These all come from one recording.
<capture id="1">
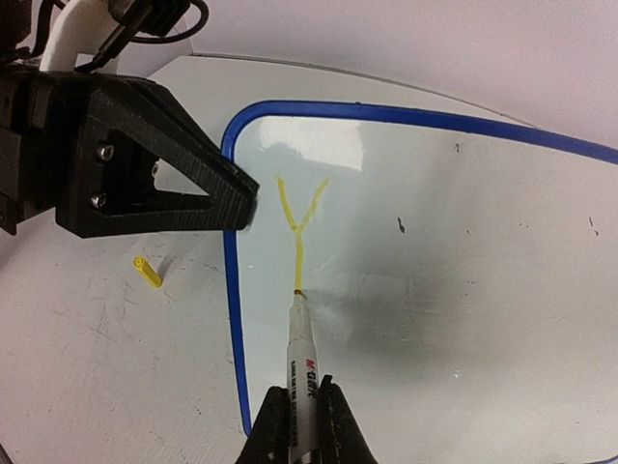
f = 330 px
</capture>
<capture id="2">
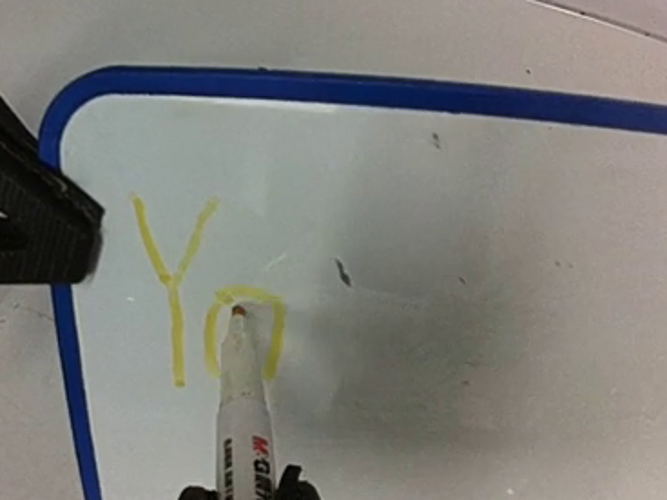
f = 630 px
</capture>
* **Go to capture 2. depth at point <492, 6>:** 481 mm.
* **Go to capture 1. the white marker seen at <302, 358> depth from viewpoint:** 100 mm.
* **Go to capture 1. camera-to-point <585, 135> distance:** 394 mm.
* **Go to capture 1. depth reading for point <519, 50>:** 374 mm.
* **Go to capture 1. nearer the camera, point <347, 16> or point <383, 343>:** Point <383, 343>.
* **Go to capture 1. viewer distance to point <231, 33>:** 628 mm.
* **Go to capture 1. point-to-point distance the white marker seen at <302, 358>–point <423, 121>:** 89 mm.
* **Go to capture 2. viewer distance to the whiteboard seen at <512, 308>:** 136 mm.
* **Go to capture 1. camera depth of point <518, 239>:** 109 mm.
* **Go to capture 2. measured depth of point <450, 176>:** 128 mm.
